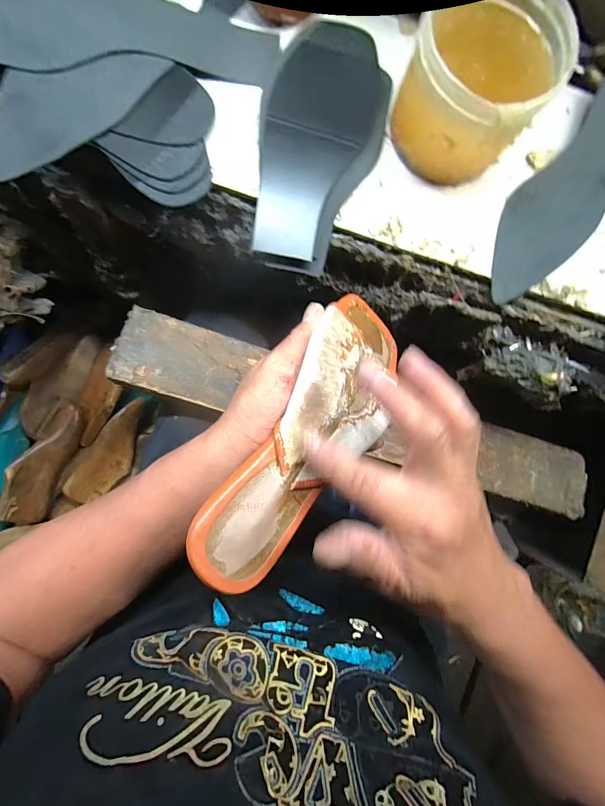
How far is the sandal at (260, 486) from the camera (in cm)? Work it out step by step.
Opposite edges: (384, 325), (215, 590)
Physical span: about 22.5 cm
Span in the image = sqrt((384 - 215)^2 + (590 - 325)^2) = 314 px
Focal length: about 350 px
Depth = focal length * physical span / span in the image = 350 * 22.5 / 314 = 25.1 cm
